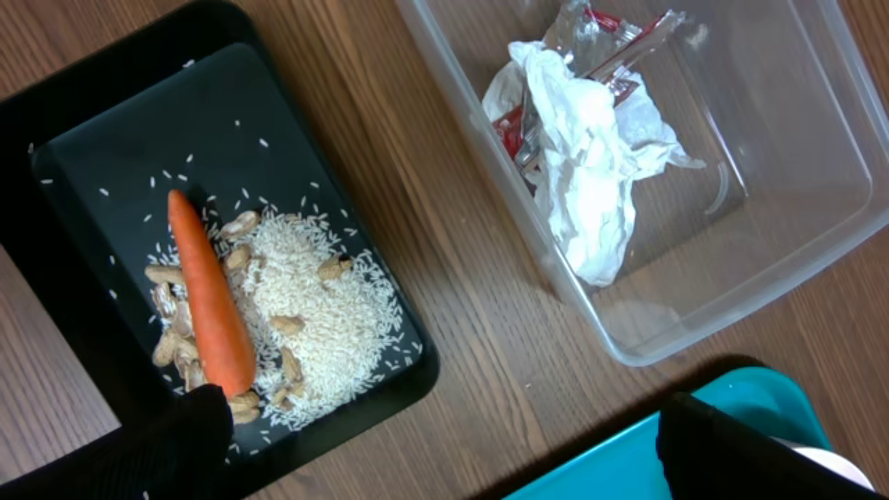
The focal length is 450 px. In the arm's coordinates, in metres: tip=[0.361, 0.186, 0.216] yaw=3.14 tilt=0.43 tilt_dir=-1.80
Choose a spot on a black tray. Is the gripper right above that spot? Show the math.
Black tray: pixel (106, 125)
Going straight down, the gripper lands at: (411, 286)
Offset right in the picture ≈ -0.199 m
Offset up in the picture ≈ 0.106 m
Picture right, in the arm's axes = (cos(yaw), sin(yaw)) = (cos(3.14), sin(3.14)) = (-1.000, 0.002)
Picture up, in the arm's axes = (-sin(yaw), cos(yaw)) = (-0.002, -1.000)
Move = offset right × picture right + offset up × picture up = -0.199 × (-1.000, 0.002) + 0.106 × (-0.002, -1.000) = (0.199, -0.106) m
Goal = tip + move = (0.361, 0.186) + (0.199, -0.106) = (0.560, 0.080) m
Length of the move = √(0.199² + (-0.106)²) = 0.225 m
Lined up (within 0.02 m)? 0.225 ≥ 0.02, so no
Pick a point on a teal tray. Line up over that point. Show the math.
Teal tray: pixel (616, 471)
Going straight down, the gripper lands at: (411, 286)
Offset right in the picture ≈ 0.150 m
Offset up in the picture ≈ -0.138 m
Picture right, in the arm's axes = (cos(yaw), sin(yaw)) = (cos(3.14), sin(3.14)) = (-1.000, 0.002)
Picture up, in the arm's axes = (-sin(yaw), cos(yaw)) = (-0.002, -1.000)
Move = offset right × picture right + offset up × picture up = 0.150 × (-1.000, 0.002) + (-0.138) × (-0.002, -1.000) = (-0.150, 0.138) m
Goal = tip + move = (0.361, 0.186) + (-0.150, 0.138) = (0.211, 0.324) m
Length of the move = √((-0.150)² + 0.138²) = 0.204 m
Lined up before moving (within 0.02 m)? 0.204 ≥ 0.02, so no
